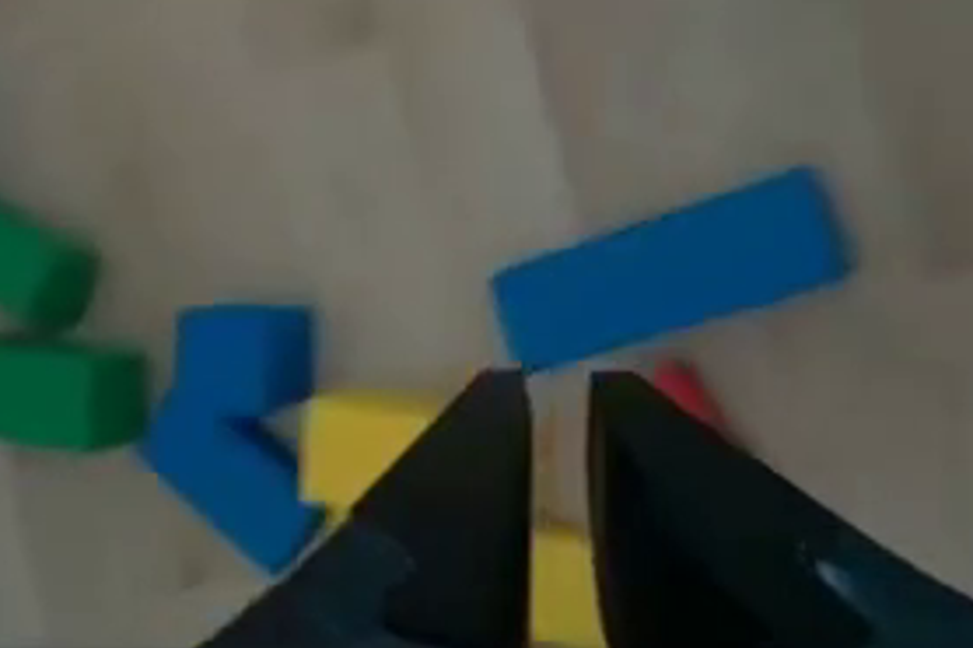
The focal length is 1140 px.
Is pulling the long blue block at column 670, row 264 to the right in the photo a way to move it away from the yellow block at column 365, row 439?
yes

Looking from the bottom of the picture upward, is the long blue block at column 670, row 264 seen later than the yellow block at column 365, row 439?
yes

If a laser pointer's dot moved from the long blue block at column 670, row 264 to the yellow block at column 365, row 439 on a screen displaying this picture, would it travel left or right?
left

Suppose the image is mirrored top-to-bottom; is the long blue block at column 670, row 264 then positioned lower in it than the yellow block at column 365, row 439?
yes

